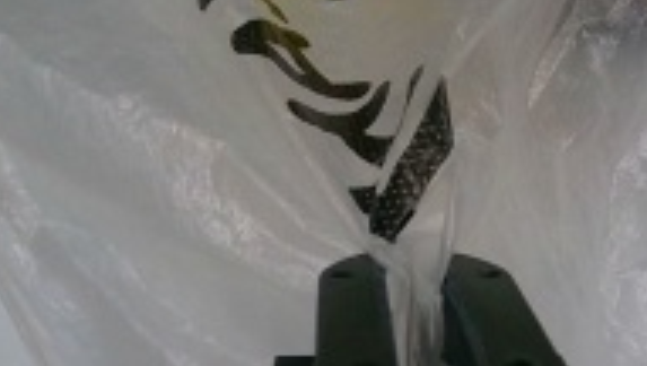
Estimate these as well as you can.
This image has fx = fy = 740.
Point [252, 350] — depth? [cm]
18
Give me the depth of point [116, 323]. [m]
0.18
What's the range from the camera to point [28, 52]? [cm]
20
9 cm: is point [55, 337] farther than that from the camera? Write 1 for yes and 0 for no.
1
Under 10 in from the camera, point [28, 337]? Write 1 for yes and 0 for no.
1
